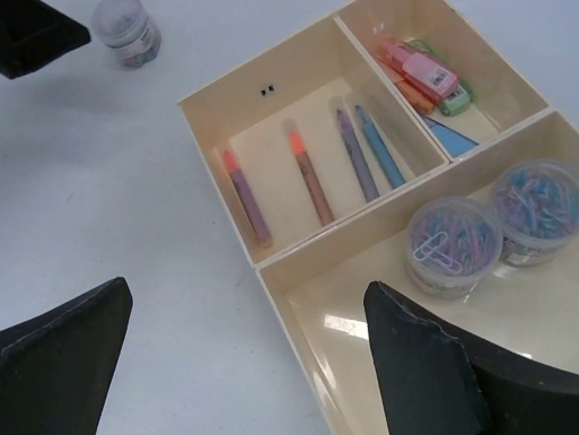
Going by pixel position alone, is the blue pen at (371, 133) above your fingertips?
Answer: Yes
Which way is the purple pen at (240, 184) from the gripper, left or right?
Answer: left
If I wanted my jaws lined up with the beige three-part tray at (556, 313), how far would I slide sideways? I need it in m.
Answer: right: 0.207
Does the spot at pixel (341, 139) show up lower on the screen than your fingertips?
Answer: No
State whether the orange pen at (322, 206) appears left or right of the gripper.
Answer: right
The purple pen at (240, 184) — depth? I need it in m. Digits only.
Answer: 0.399
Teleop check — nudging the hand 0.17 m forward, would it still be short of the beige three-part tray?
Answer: No
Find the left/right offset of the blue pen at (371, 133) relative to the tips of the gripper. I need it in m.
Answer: right: 0.095
